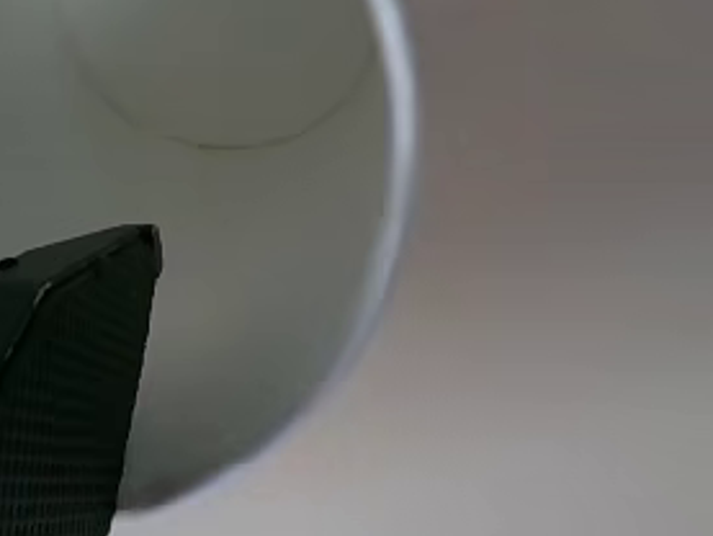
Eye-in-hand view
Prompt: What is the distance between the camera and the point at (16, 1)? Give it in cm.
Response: 15.9 centimeters or so.

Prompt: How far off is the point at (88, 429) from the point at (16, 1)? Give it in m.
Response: Estimated: 0.099 meters.

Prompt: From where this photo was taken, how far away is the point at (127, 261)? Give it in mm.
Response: About 92 millimeters.

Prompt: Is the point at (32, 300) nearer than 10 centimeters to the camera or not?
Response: yes

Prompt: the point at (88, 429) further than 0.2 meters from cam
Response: no

